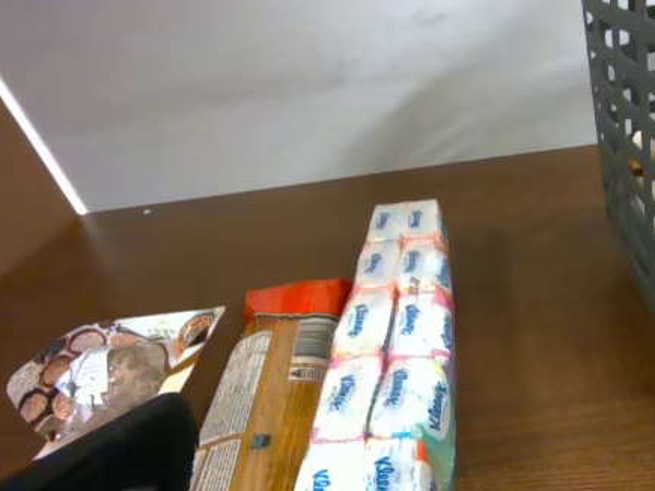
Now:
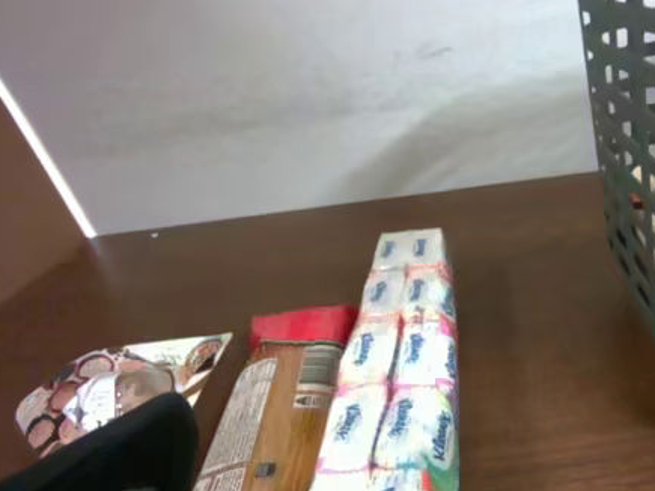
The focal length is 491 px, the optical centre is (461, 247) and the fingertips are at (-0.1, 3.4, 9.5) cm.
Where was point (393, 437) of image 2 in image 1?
[388, 407]
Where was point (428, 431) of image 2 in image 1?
[423, 401]
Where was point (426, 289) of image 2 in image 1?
[422, 261]
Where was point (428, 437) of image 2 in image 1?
[423, 407]
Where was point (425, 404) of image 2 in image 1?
[420, 375]
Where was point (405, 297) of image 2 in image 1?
[400, 268]
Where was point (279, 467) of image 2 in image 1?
[274, 439]
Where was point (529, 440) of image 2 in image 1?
[526, 410]
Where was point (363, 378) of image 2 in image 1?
[358, 350]
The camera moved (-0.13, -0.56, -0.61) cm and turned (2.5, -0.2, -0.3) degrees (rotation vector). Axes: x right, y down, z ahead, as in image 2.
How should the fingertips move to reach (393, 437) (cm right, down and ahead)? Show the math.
In image 1: (388, 407)
Lens distortion: small
Without the rotation = (388, 407) rotated by (-2.5, 0.2, 0.3) degrees = (388, 431)
Parallax in y = 431 - 437 = -6 px, too small to triangulate
Estimated depth ≈ 22.8 cm
Right of the camera = (x - centre x) × depth / focal length = (393 - 461) × 22.8 / 491 = -3.2 cm
Down from the camera = (y - centre y) × depth / focal length = (437 - 247) × 22.8 / 491 = 8.8 cm
Offset = (right, down, depth) - fingertips = (-3.2, 8.8, 22.8) - (-0.1, 3.4, 9.5) = (-3.1, 5.4, 13.3) cm
Would the fingertips close on that exact spot? no
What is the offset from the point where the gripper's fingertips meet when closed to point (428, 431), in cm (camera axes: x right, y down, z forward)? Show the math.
In image 1: (423, 401)
Lens distortion: small
Without the rotation = (423, 401) rotated by (-2.5, 0.2, 0.3) degrees = (423, 425)
Parallax in y = 425 - 431 = -6 px, too small to triangulate
Estimated depth ≈ 23.3 cm
Right of the camera = (x - centre x) × depth / focal length = (428 - 461) × 23.3 / 491 = -1.6 cm
Down from the camera = (y - centre y) × depth / focal length = (431 - 247) × 23.3 / 491 = 8.7 cm
Offset = (right, down, depth) - fingertips = (-1.6, 8.7, 23.3) - (-0.1, 3.4, 9.5) = (-1.5, 5.3, 13.8) cm
Would the fingertips close on that exact spot? no
